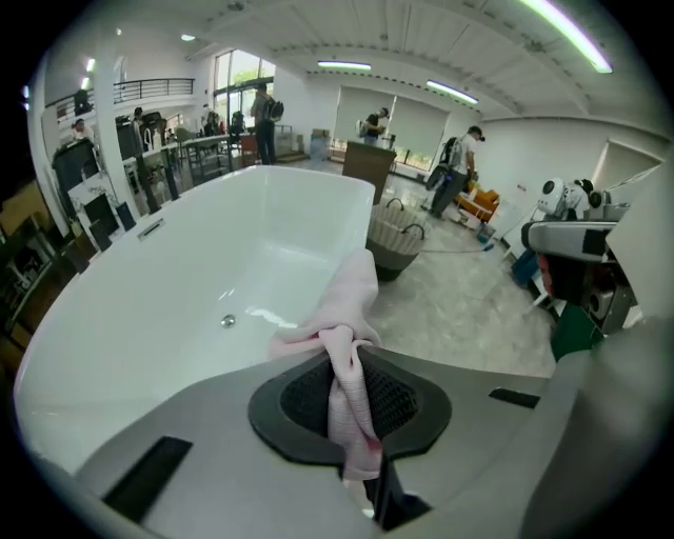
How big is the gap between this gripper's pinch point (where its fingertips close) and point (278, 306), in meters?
0.693

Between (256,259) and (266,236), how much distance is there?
0.171 m

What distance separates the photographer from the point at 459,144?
1.603 m

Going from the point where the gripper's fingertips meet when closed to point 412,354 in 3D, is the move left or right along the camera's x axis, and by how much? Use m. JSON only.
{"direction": "right", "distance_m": 0.358}

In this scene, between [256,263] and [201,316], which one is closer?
[201,316]

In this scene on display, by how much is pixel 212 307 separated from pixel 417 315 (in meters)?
1.135

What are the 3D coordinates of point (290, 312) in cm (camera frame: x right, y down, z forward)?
(-24.6, 20.2, 70.7)

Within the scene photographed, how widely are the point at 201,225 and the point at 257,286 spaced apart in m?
0.394

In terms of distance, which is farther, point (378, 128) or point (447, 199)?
point (378, 128)

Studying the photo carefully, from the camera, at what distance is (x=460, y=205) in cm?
309.2

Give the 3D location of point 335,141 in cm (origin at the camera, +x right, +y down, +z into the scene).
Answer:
(-25.6, -430.6, 451.9)

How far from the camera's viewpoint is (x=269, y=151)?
2.863 m

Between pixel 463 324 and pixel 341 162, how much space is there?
553.4 cm

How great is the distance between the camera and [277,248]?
96.1 cm

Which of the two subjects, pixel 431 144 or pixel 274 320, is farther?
pixel 431 144

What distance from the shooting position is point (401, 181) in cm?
407.3

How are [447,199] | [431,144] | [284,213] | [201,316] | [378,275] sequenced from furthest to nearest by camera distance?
[431,144]
[447,199]
[378,275]
[284,213]
[201,316]

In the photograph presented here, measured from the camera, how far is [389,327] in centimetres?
84.4

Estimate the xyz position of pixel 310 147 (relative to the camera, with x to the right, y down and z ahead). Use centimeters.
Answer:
(-106.2, -392.3, 436.1)

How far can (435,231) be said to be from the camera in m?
1.940

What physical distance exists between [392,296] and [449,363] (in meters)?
0.536

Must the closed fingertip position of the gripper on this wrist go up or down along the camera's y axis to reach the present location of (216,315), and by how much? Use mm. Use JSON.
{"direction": "down", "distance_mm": 161}

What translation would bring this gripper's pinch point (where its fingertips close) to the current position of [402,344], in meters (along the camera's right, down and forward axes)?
(0.314, 0.356, 0.671)

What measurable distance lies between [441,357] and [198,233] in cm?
133.4

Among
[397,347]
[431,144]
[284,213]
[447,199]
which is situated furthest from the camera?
[431,144]

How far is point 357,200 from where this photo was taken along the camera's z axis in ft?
2.682

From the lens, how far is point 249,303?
0.694 metres
